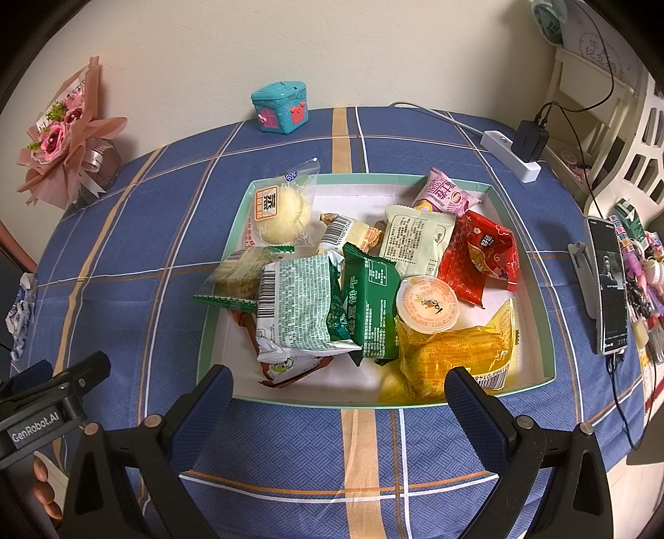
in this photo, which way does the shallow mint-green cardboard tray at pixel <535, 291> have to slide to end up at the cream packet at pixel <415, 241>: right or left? Left
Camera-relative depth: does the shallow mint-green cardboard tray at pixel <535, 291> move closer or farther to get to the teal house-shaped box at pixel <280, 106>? Farther
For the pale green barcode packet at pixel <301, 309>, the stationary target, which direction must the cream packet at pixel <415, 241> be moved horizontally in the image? Left
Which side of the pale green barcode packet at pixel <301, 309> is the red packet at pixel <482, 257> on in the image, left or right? Right
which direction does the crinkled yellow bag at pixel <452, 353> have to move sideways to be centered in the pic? Left
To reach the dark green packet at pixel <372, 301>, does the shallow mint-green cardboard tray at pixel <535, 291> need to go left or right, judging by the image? Left
